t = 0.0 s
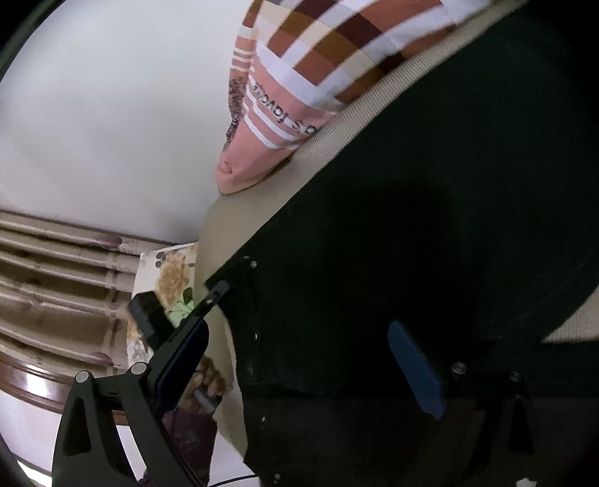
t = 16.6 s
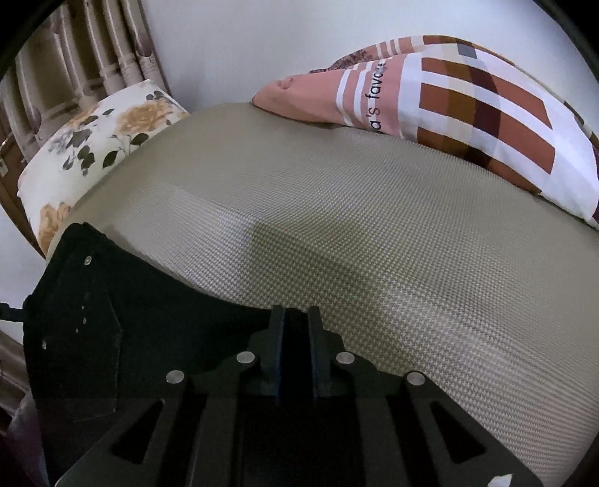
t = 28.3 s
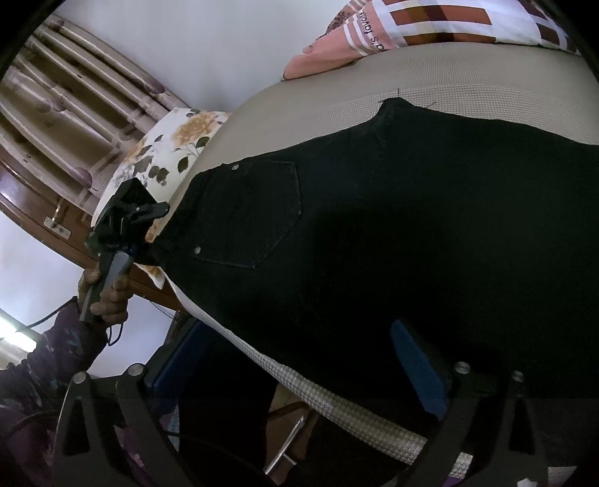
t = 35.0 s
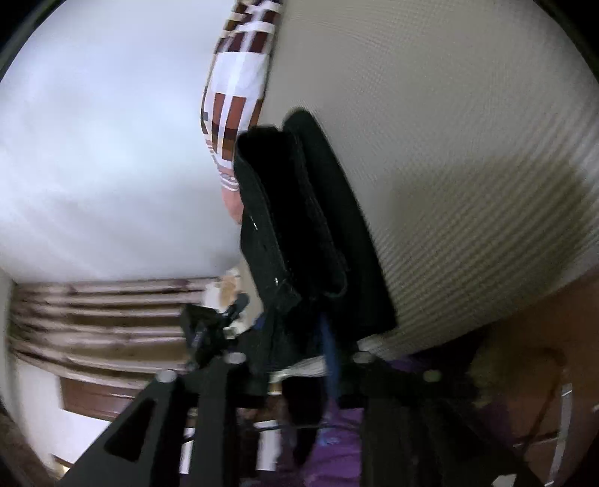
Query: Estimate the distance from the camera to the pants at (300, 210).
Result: 15.3 cm or so.
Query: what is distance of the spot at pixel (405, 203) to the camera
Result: Roughly 10.1 cm.
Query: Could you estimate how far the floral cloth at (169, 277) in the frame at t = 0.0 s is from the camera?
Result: Roughly 66.9 cm.
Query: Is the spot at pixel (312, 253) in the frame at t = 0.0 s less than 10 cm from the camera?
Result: No
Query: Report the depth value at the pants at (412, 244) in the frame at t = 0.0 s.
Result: That's 15.5 cm.
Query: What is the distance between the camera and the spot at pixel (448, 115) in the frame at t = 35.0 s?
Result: 6.6 cm.
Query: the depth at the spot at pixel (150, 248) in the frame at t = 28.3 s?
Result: I'd say 29.5 cm.
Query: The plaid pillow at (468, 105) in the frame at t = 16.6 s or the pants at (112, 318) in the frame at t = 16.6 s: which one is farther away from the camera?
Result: The plaid pillow is further.
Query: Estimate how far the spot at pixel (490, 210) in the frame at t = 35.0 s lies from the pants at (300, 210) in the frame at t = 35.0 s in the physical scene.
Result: The distance is about 11.6 cm.
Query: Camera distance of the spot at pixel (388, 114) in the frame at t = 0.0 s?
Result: Looks like 17.6 cm.
